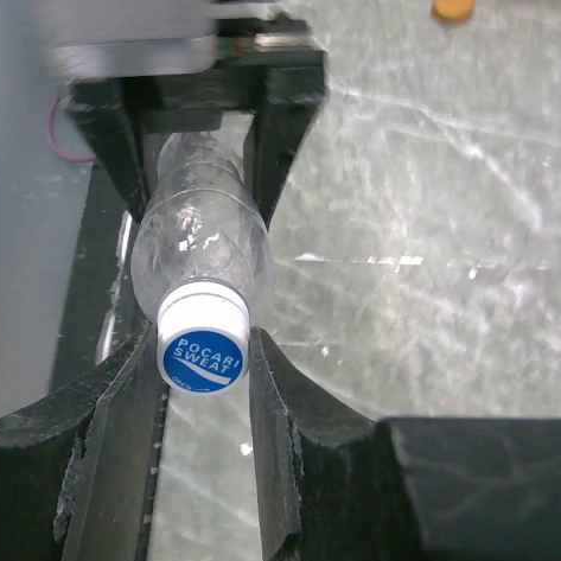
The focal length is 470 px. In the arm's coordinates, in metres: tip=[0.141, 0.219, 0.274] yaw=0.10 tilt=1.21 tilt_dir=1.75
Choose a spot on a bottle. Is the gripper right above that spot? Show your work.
Bottle: at (199, 243)
Spot straight below the gripper: (202, 340)
Error right in the image ≈ -0.003 m
Error up in the image ≈ 0.038 m
Image right, in the arm's axes = (cos(yaw), sin(yaw)) = (cos(0.10), sin(0.10)) = (0.995, 0.100)
Image up, in the arm's axes = (-sin(yaw), cos(yaw)) = (-0.100, 0.995)
Move = error right * image right + error up * image up = -0.003 * (0.995, 0.100) + 0.038 * (-0.100, 0.995) = (-0.007, 0.038) m
New position = tip + move = (0.141, 0.219) + (-0.007, 0.038) = (0.134, 0.257) m
Distance to move = sqrt((-0.007)^2 + 0.038^2) = 0.039 m
Lined up (within 0.02 m)? 0.039 >= 0.02, so no
